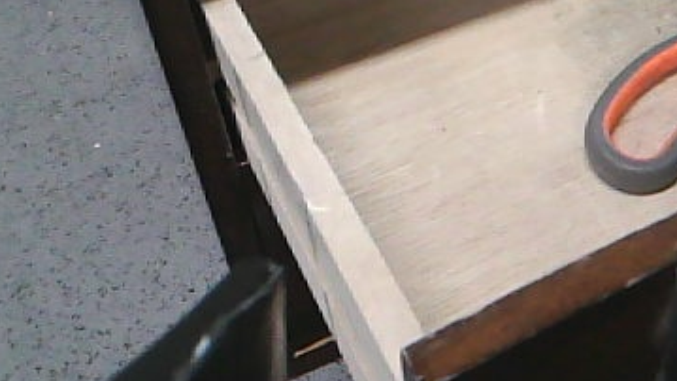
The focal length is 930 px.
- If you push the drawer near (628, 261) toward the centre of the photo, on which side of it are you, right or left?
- right
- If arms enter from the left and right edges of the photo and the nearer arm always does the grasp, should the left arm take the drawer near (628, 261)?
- no
